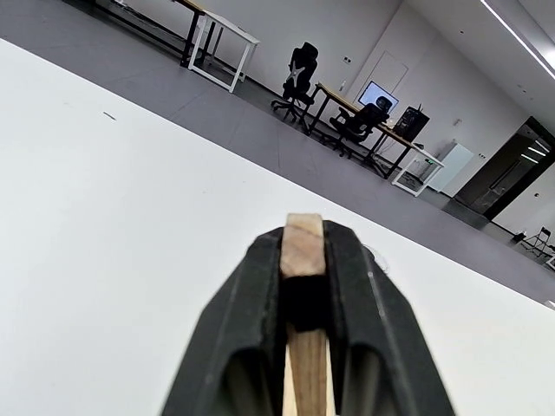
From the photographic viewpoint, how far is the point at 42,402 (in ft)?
0.416

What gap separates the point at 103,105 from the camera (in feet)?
1.248

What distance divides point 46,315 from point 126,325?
44mm

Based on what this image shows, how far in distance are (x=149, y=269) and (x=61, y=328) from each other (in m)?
0.071

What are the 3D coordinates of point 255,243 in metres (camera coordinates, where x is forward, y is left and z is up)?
(0.075, 0.008, -0.006)

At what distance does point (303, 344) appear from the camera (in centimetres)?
7.7

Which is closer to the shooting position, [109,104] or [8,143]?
[8,143]

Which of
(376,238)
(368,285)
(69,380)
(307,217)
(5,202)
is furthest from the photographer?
(376,238)

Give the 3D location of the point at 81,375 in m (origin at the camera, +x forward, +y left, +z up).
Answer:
(0.144, 0.112, -0.085)

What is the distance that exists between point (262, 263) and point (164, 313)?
16.5 centimetres

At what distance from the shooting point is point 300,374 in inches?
3.29

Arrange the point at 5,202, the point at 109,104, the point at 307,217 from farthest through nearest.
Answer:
1. the point at 109,104
2. the point at 5,202
3. the point at 307,217

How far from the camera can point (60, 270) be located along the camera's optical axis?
18.1cm

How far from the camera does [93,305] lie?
0.176 metres

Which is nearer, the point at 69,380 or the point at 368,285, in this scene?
the point at 368,285

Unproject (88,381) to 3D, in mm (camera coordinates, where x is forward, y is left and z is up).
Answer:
(144, 108, -88)

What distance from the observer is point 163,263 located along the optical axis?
230mm

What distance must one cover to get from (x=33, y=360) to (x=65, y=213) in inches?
4.89

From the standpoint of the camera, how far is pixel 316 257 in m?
0.072

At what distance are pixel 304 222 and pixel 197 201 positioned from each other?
10.59 inches

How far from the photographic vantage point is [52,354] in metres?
0.144

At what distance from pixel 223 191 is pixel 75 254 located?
0.661 ft

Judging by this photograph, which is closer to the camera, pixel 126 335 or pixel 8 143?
pixel 126 335
